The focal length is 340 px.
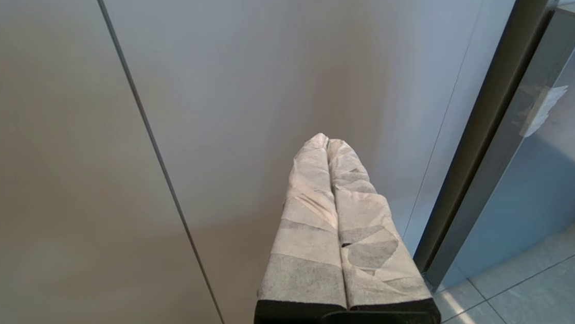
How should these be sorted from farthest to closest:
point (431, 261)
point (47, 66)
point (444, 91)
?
point (431, 261) > point (444, 91) > point (47, 66)

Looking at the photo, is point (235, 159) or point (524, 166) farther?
point (524, 166)

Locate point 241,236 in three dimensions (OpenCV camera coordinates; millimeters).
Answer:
(-76, 124, 557)

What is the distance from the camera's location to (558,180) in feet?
2.428

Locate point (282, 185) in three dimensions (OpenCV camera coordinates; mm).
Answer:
(-8, 36, 518)

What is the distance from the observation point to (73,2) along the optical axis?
0.276 m

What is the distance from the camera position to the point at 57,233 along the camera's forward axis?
16.00 inches

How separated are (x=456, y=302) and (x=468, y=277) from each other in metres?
0.086

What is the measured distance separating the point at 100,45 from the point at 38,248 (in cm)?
26.9

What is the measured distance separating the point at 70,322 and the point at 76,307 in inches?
1.54

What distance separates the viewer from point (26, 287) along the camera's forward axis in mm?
439

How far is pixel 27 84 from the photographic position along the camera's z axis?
0.298 m

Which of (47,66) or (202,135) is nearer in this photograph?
(47,66)

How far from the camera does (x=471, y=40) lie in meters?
0.487

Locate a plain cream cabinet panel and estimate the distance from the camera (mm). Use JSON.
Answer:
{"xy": [251, 81], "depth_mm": 386}

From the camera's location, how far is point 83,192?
38.7cm

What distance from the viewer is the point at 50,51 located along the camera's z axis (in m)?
0.289

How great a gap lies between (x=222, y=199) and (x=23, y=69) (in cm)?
26.8
